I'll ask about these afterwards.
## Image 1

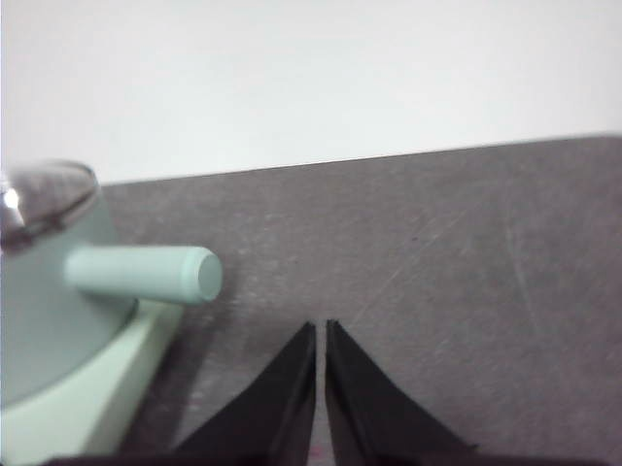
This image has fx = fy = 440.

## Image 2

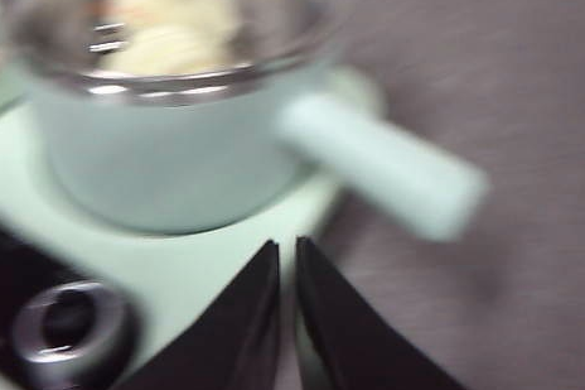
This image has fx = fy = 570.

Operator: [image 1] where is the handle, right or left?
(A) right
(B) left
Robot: B
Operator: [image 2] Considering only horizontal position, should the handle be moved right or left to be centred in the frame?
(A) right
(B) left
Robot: B
